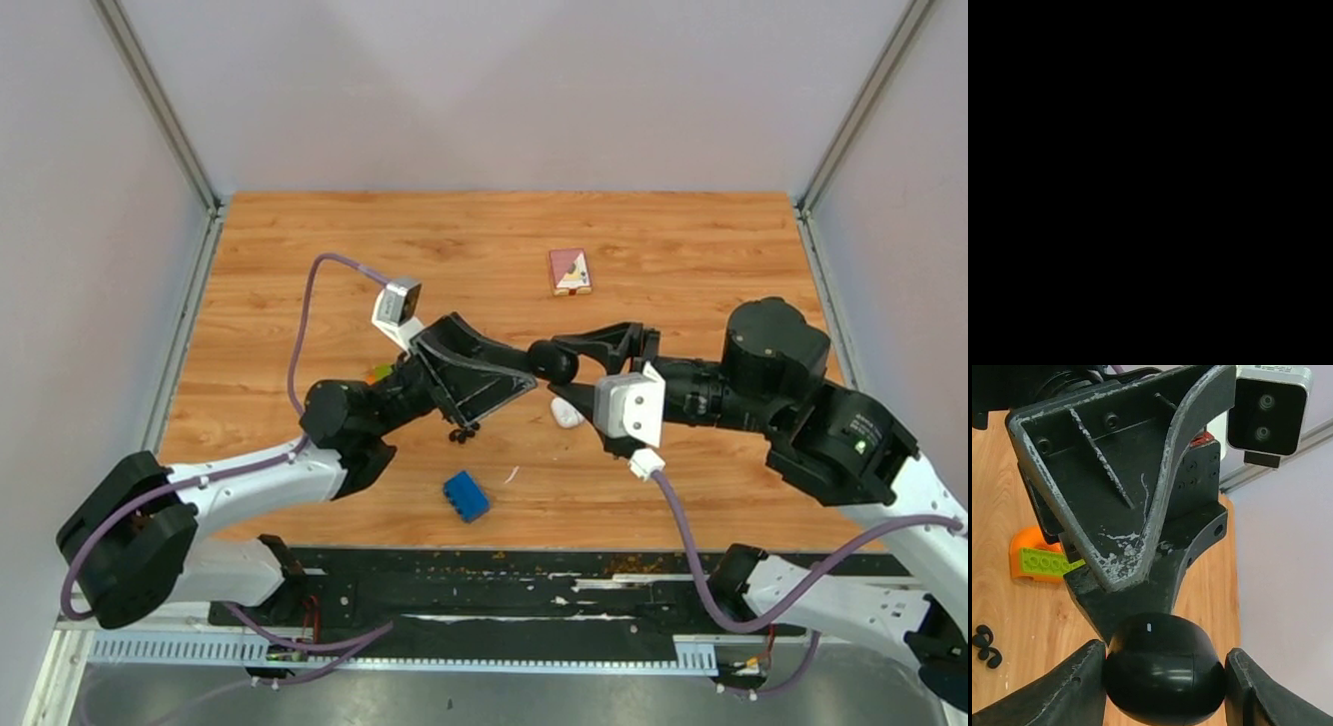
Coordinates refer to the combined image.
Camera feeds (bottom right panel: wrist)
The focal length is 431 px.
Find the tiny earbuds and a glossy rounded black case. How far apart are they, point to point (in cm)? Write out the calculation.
Tiny earbuds: pixel (984, 644), depth ≈ 48.8 cm
Glossy rounded black case: pixel (1163, 689), depth ≈ 12.4 cm
Difference in the image plane ≈ 22.2 cm
Depth difference = 48.8 - 12.4 = 36.4 cm
Straight-line distance = √(difference in the image plane² + depth difference²) = √(22.2² + 36.4²) = 42.6 cm
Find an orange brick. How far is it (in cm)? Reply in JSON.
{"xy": [1025, 542], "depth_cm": 55.7}
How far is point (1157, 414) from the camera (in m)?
0.179
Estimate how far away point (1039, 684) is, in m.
0.108
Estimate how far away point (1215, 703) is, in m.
0.129
